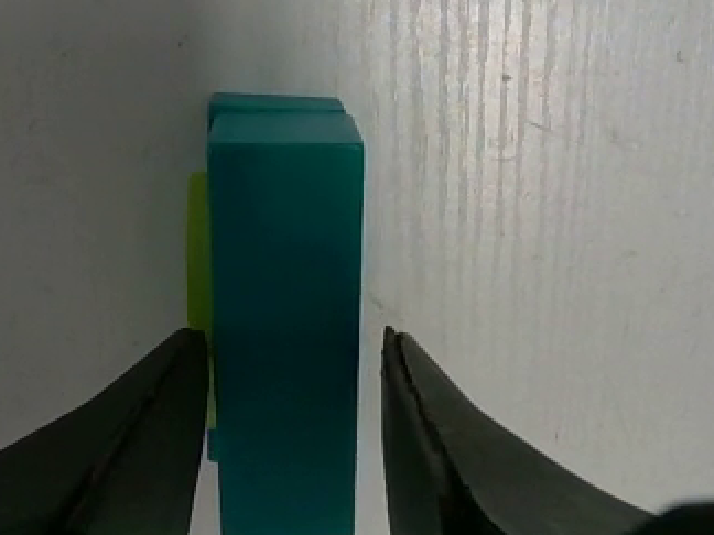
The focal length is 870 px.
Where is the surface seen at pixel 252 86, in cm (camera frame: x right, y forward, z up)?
(-2.0, 16.5, 3.5)

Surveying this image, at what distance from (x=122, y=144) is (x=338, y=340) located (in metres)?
0.060

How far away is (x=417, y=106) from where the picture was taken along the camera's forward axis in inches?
6.65

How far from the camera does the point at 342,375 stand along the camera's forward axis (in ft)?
0.482

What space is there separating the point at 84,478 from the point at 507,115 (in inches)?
4.57

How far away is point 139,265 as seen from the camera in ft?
0.577

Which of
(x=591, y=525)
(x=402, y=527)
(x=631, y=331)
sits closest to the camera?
(x=591, y=525)

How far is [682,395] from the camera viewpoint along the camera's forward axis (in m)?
0.197

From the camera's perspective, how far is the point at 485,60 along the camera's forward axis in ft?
0.548

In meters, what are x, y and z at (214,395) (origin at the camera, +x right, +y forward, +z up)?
(-0.024, 0.148, -0.022)

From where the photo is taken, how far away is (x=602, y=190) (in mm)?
178

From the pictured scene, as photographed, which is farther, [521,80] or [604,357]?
[604,357]

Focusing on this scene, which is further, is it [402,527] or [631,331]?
[631,331]

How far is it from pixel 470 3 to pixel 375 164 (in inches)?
1.40

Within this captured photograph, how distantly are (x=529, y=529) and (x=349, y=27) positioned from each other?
115 millimetres

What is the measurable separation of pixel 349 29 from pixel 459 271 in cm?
5.5

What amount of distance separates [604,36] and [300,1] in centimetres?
5.9

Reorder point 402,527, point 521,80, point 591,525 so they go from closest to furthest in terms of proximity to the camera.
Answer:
point 591,525 < point 402,527 < point 521,80

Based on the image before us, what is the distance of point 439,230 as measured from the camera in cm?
17.9

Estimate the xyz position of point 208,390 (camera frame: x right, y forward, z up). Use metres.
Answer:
(-0.025, 0.146, -0.021)

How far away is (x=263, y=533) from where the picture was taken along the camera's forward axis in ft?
0.512

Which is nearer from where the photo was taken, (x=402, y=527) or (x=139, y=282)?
(x=402, y=527)

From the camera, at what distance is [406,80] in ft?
0.548
